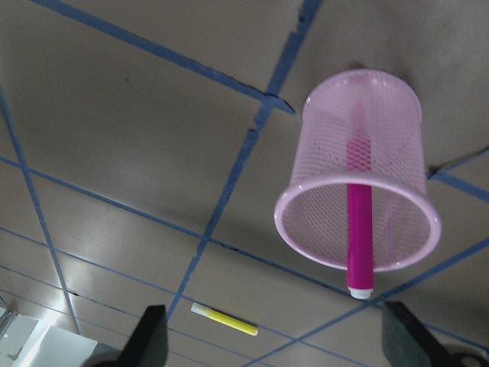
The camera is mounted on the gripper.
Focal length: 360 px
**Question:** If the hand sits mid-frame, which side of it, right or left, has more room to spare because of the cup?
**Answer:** Left

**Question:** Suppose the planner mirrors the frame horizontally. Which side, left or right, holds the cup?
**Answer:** Left

